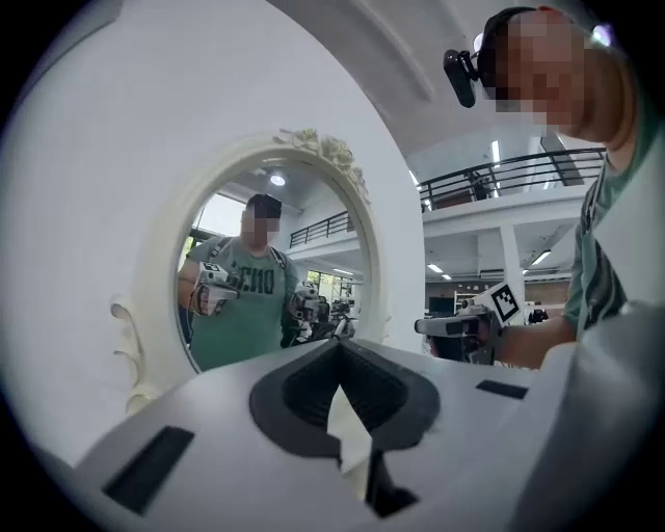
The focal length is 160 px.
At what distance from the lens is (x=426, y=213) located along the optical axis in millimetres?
2635

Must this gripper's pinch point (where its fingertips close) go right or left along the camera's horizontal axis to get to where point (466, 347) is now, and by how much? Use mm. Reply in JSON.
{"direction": "right", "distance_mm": 233}

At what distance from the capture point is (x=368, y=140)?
53.2cm

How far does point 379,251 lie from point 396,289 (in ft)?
0.64

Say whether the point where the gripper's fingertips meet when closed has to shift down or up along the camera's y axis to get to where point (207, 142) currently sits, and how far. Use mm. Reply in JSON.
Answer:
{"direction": "up", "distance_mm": 245}

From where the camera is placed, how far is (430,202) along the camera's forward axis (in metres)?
2.83

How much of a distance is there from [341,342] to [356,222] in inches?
15.68

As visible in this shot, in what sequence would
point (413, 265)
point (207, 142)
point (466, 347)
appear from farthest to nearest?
point (413, 265)
point (466, 347)
point (207, 142)

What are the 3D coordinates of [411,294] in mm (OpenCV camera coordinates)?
(384, 149, 716)

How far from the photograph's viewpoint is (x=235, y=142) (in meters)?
0.19

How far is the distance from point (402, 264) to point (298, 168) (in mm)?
530

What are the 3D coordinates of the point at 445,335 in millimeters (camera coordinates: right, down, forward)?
(180, 115, 209)

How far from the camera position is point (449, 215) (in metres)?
2.29

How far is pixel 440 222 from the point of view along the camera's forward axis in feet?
8.05

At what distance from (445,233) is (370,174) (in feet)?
8.56

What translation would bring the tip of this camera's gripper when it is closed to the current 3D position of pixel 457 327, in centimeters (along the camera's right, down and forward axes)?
(19.2, 4.9, 9.4)

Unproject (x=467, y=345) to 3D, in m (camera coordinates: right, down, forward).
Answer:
(0.241, 0.147, 0.214)

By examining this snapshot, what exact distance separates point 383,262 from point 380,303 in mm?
127

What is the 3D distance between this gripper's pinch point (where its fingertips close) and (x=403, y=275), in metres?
0.60

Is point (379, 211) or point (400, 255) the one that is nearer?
point (379, 211)

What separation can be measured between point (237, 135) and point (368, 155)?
1.537 feet

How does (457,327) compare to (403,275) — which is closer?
(457,327)

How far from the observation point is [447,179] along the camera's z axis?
2601mm

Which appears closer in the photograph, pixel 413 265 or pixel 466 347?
pixel 466 347

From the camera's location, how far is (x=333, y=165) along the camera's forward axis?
0.34 metres

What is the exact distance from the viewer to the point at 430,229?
2.58 metres

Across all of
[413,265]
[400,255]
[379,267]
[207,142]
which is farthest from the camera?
[413,265]
